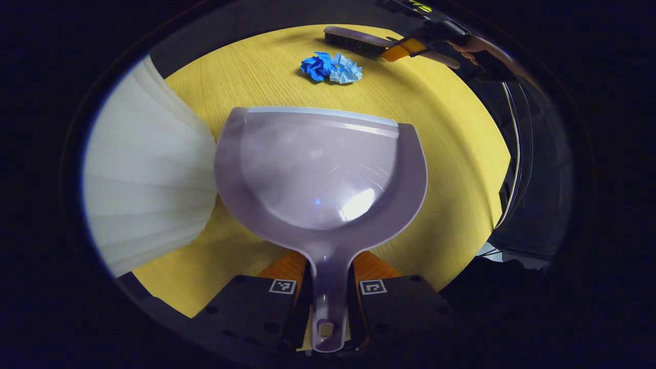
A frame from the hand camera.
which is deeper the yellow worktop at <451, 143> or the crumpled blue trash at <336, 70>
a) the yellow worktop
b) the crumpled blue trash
a
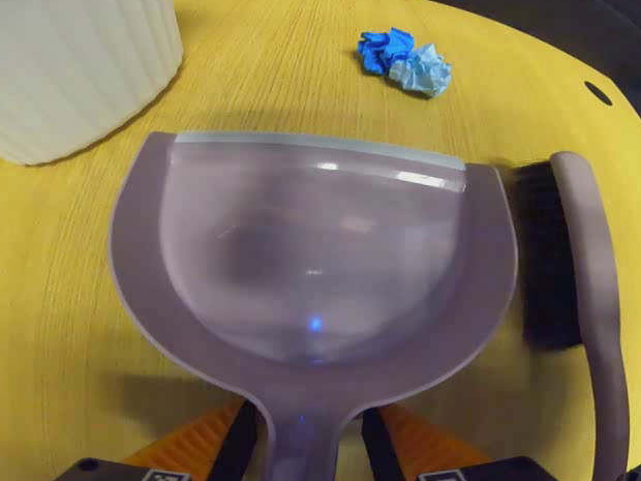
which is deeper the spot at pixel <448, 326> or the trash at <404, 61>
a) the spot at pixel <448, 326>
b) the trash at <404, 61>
b
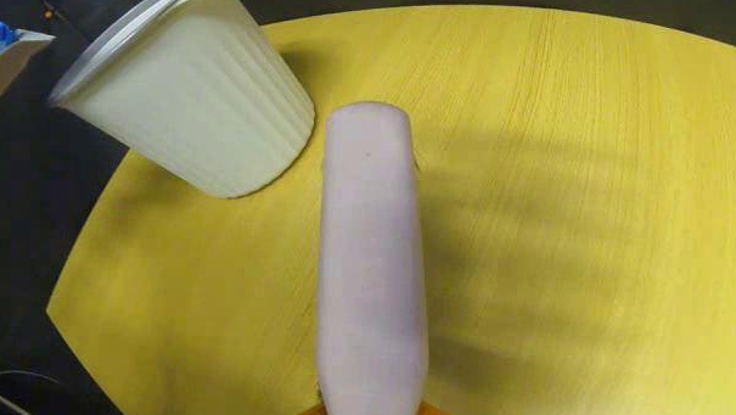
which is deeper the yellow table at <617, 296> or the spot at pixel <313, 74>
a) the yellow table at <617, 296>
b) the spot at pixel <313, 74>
b
